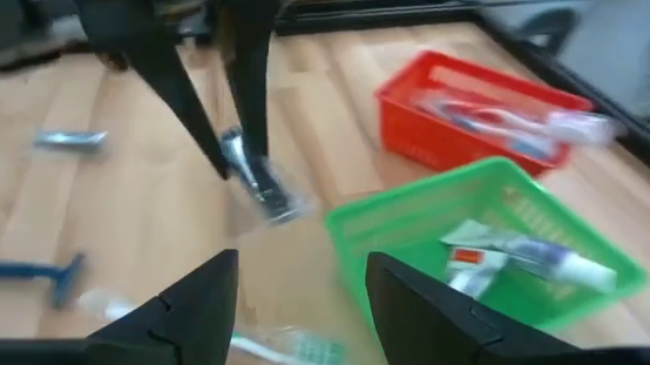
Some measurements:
> The green basket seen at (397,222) within 0.3 m of the fingers' ends?
yes
> The toothbrush seen at (305,353) within 0.06 m of the fingers' ends?
no
